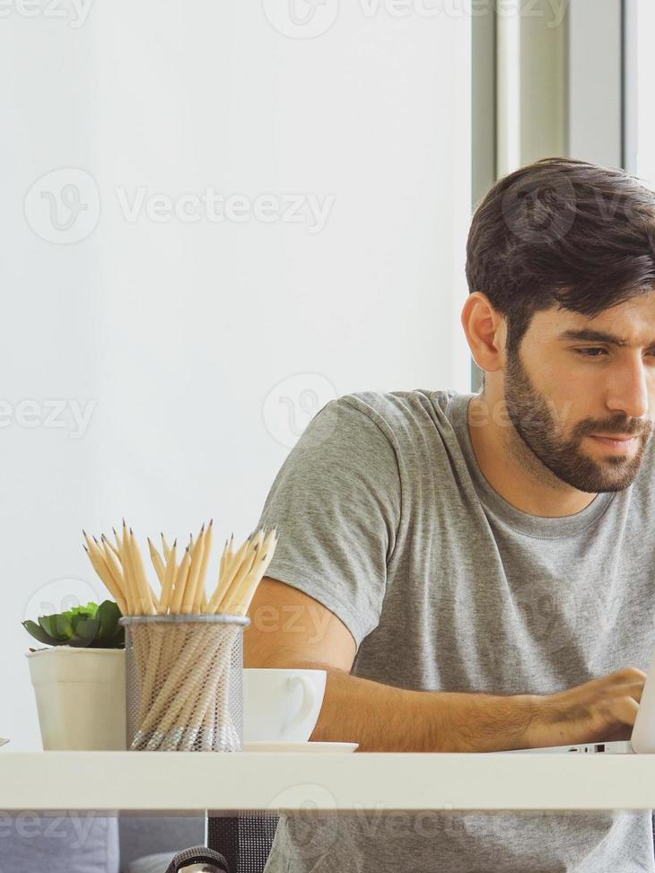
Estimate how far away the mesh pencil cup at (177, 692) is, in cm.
327.3
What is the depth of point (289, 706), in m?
3.382
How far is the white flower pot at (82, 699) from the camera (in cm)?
332.5
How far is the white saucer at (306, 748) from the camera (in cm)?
334.6
